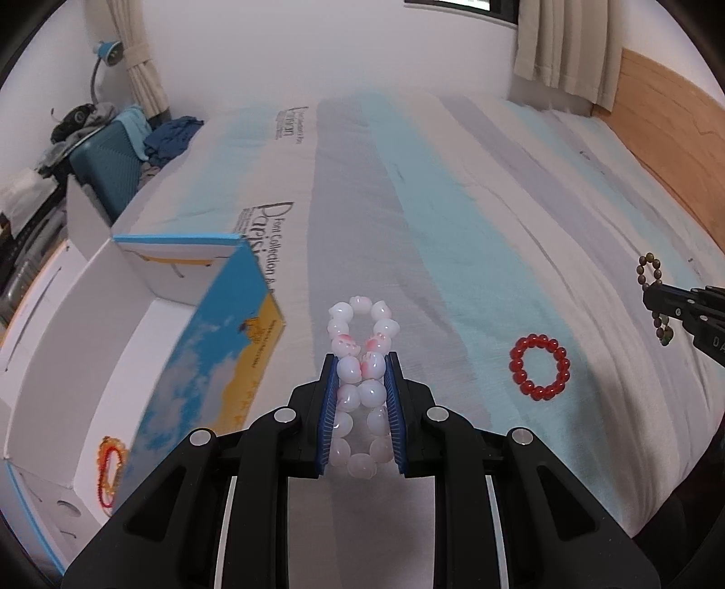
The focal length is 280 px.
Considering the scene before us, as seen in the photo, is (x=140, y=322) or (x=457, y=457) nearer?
(x=457, y=457)

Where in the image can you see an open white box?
(82, 335)

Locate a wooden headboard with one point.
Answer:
(671,136)

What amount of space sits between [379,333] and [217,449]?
0.289 ft

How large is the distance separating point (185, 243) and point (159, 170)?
81.0cm

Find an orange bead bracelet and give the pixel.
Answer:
(110, 471)

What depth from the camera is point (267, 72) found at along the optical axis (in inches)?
28.99

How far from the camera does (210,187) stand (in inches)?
21.25

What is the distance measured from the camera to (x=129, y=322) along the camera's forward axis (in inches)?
11.12

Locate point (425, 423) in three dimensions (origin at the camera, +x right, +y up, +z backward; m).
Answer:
(0.019, -0.037, -0.075)

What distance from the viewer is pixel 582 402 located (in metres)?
0.210

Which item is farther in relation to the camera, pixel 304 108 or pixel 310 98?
pixel 310 98

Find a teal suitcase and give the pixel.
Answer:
(113, 168)

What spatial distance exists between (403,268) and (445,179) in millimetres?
275

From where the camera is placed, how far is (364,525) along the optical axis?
0.165m

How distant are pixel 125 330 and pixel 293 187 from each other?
389 mm

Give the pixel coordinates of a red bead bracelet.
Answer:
(539, 368)

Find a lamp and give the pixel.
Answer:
(109, 52)

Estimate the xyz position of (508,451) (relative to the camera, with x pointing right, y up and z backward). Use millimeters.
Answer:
(42, -43, -61)

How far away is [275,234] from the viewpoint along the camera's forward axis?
0.403 metres

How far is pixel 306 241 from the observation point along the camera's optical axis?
1.267ft

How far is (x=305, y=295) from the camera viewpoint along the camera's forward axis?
319 mm

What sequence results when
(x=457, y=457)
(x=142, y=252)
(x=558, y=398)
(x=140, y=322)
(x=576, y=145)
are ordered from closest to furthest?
(x=457, y=457)
(x=558, y=398)
(x=142, y=252)
(x=140, y=322)
(x=576, y=145)
